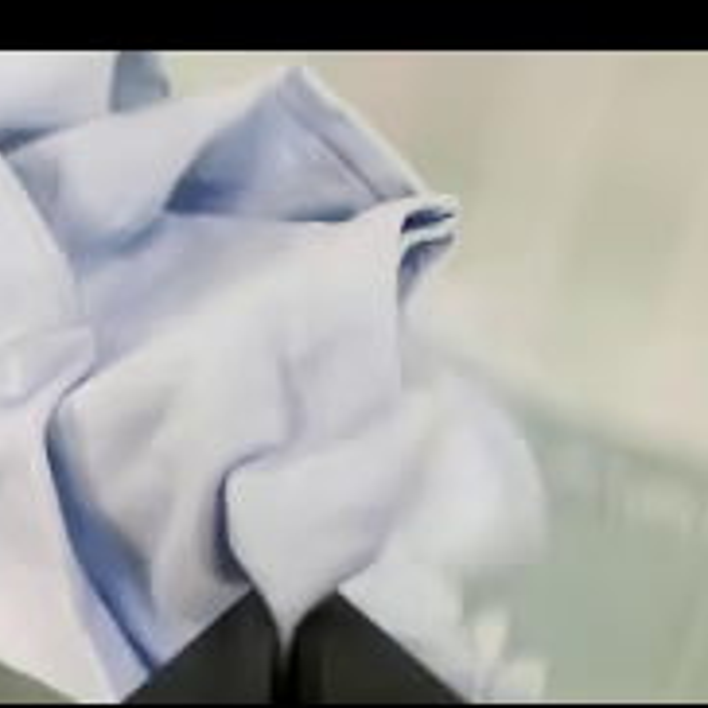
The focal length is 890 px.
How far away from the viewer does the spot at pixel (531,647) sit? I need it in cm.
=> 32.2
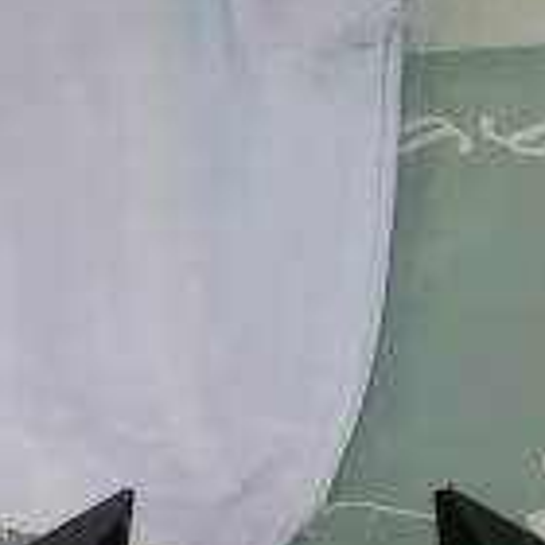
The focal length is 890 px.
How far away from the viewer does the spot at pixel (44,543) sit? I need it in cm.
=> 15.8
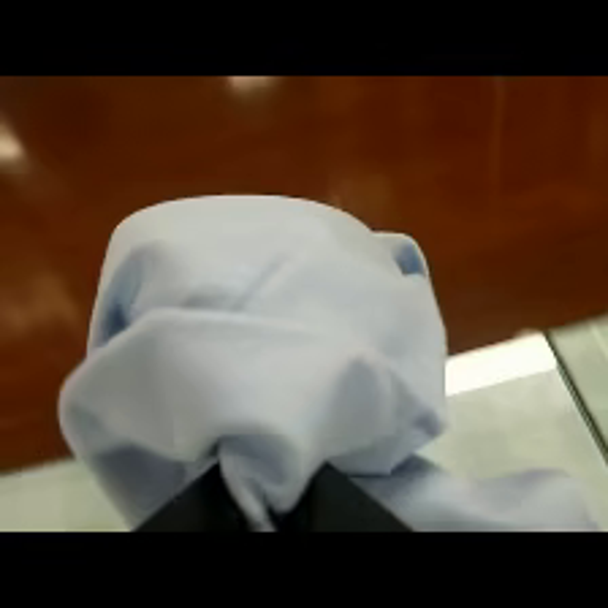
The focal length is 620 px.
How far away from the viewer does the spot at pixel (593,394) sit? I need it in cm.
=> 46.4
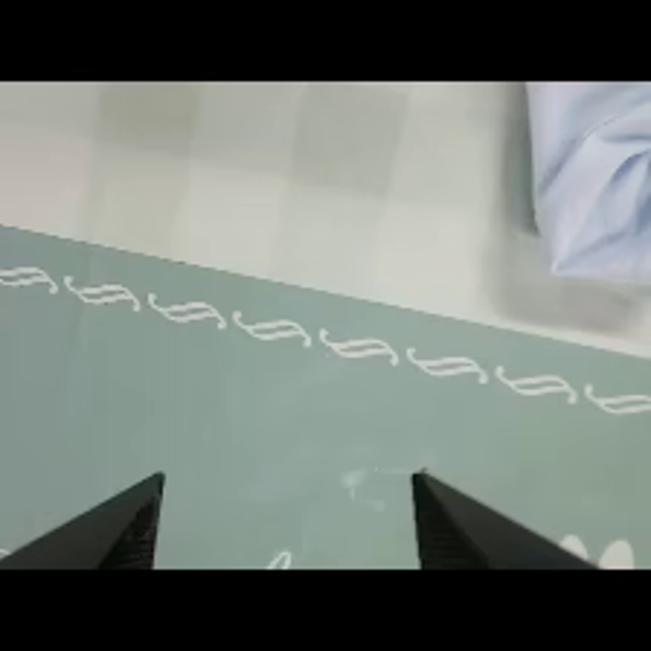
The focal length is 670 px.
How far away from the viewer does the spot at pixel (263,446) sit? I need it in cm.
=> 27.6
